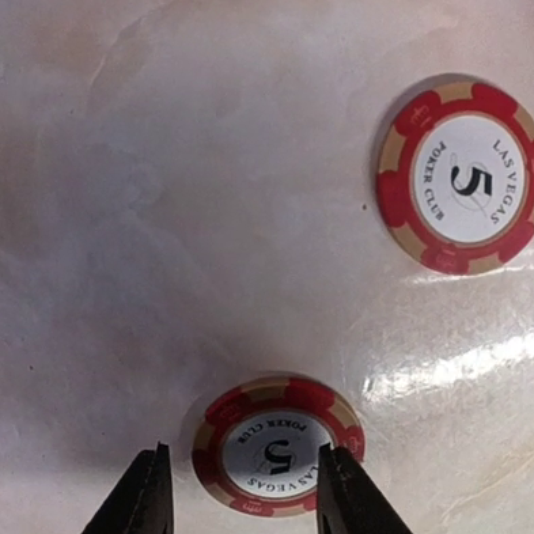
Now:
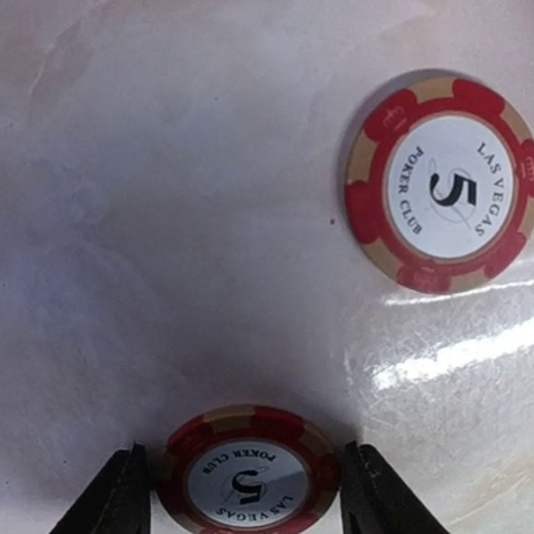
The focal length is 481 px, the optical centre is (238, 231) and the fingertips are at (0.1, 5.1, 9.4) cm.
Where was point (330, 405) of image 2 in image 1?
[356, 378]
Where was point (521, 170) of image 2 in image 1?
[531, 165]
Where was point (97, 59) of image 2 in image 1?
[155, 54]
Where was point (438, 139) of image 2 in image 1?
[459, 135]
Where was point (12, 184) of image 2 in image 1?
[71, 165]
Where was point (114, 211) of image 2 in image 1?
[168, 192]
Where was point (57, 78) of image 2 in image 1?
[118, 70]
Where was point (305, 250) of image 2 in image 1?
[339, 232]
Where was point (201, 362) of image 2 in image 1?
[241, 335]
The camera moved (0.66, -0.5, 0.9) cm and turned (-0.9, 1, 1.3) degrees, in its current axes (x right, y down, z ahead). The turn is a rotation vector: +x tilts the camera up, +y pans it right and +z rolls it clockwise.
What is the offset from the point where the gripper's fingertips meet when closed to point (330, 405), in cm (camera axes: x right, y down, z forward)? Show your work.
In image 1: (356, 378)
Lens distortion: large, but it has little effect on this depth
Corrected for the turn = (356, 378) rotated by (0.9, -1, -1.3) degrees = (350, 367)
Shift in y = 367 - 405 = -38 px
Pixels from centre = 367 - 231 = 136 px
Depth = (focal length × move down - pixels from centre × move ahead) / shift = (481 × (-0.5) - 136 × 0.9) / (-38) = (-240.5 - 122.4) / (-38) = -362.9 / (-38) = 9.5 cm
Right of the camera ≈ 1.9 cm
Down from the camera ≈ 3.6 cm
From the fingertips = (right, down, depth) - fingertips = (1.9, 3.6, 9.5) - (0.1, 5.1, 9.4) = (1.8, -1.5, 0.1) cm
Between the fingers? maybe
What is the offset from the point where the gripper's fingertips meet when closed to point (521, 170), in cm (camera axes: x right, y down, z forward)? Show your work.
In image 1: (531, 165)
Lens distortion: too large to triangulate
Depth by eye ≈ 7.9 cm
Right of the camera ≈ 5.3 cm
Down from the camera ≈ -1.2 cm
From the fingertips = (right, down, depth) - fingertips = (5.3, -1.2, 7.9) - (0.1, 5.1, 9.4) = (5.2, -6.3, -1.5) cm
Between the fingers? no
